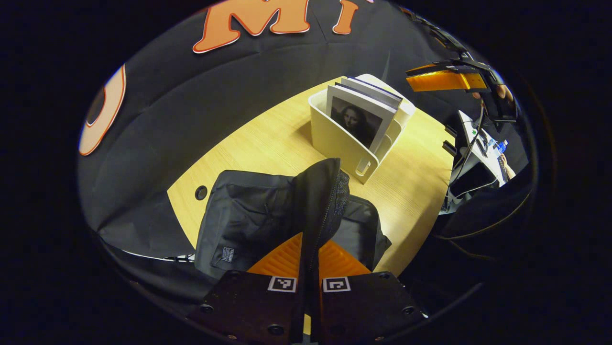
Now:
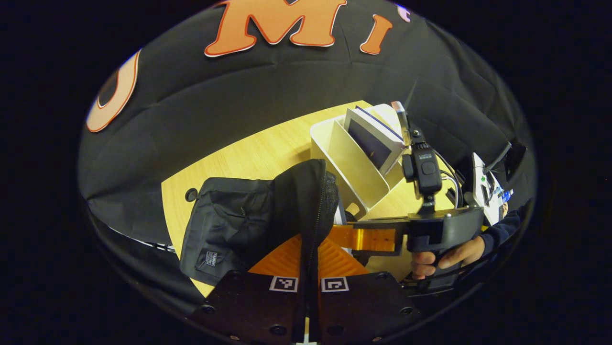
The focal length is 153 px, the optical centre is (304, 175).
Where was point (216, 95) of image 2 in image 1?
[209, 88]
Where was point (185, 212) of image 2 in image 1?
[199, 211]
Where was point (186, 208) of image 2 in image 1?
[199, 207]
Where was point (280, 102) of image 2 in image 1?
[269, 87]
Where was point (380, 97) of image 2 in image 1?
[359, 72]
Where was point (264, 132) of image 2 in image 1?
[258, 118]
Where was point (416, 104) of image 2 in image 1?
[395, 74]
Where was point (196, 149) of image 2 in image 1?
[196, 146]
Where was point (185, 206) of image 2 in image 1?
[198, 205]
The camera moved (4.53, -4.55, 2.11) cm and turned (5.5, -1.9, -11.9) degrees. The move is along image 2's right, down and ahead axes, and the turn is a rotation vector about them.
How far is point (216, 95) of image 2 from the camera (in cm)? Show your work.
Match in image 1: (209, 88)
Lens distortion: too large to triangulate
Depth by eye ≈ 31.3 cm
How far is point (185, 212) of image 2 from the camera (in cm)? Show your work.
Match in image 1: (199, 211)
Lens distortion: too large to triangulate
Depth by eye ≈ 39.9 cm
